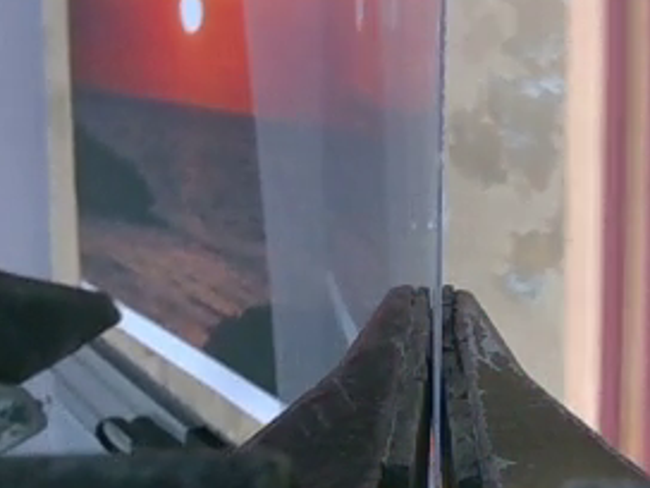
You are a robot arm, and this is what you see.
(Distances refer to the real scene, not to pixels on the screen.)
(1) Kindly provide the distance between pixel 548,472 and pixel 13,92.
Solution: Roughly 776mm.
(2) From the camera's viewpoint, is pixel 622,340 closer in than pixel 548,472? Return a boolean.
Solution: False
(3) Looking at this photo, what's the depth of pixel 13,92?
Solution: Roughly 804mm.
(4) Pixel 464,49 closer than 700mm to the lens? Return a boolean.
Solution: True
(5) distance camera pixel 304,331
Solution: Roughly 481mm.
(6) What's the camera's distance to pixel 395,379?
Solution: Roughly 105mm.
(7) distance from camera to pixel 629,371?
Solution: Roughly 306mm.
